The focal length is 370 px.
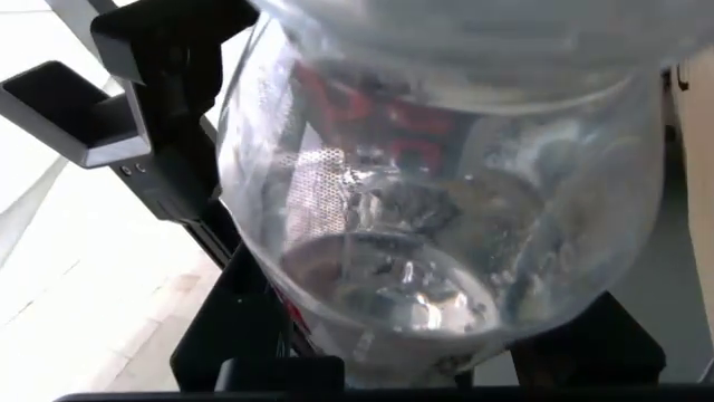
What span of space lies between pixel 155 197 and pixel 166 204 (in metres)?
0.010

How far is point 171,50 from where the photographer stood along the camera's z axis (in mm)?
195

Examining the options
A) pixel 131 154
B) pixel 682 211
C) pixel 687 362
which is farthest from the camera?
pixel 682 211

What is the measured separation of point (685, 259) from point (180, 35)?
1.510 m

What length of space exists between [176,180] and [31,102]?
11.8 centimetres

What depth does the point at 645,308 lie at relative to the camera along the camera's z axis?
109.7cm

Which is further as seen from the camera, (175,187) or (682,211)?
(682,211)

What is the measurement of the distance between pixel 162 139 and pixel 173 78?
0.056 m

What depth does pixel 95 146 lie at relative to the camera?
0.267 m

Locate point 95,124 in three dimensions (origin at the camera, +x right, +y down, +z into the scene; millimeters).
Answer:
(-194, -57, 273)

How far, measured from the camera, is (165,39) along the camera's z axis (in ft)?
0.620

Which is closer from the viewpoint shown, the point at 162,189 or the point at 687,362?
the point at 162,189

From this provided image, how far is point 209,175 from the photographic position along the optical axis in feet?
0.925

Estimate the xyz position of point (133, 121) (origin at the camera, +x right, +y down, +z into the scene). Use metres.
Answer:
(-0.154, -0.055, 0.255)

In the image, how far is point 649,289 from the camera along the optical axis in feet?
3.712

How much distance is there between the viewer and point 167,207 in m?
0.291

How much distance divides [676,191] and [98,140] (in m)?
1.743

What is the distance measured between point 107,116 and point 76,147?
1.36 inches

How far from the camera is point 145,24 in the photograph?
17.8cm

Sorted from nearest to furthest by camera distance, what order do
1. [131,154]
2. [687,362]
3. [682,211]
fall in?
[131,154] < [687,362] < [682,211]

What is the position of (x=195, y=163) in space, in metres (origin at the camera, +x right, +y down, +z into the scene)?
(-0.117, -0.027, 0.271)

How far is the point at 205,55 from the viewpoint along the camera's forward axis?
21.9 cm
